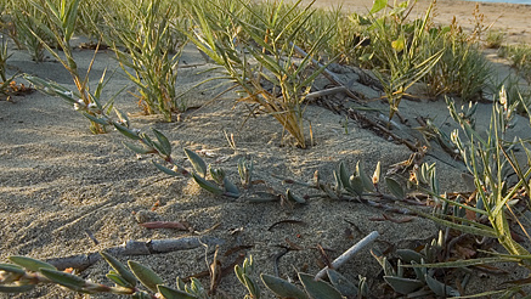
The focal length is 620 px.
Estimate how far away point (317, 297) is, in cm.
46.7
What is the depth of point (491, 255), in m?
0.504
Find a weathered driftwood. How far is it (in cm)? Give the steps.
Position in the image: (135, 250)
Edges: (47, 263), (222, 240)
Apparent span = sqrt((222 - 47)^2 + (263 - 240)^2) = 177 px
True span ≈ 15.0 cm
Depth = focal length * true span / apparent span = 620 * 15.0 / 177 = 52.5 cm
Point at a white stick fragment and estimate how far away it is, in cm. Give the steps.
Position in the image: (349, 254)
Edges: (316, 278), (378, 232)
Apparent span = sqrt((378 - 316)^2 + (278 - 232)^2) = 77 px
True span ≈ 6.4 cm
Depth = focal length * true span / apparent span = 620 * 6.4 / 77 = 51.5 cm
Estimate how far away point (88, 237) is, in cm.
55.7
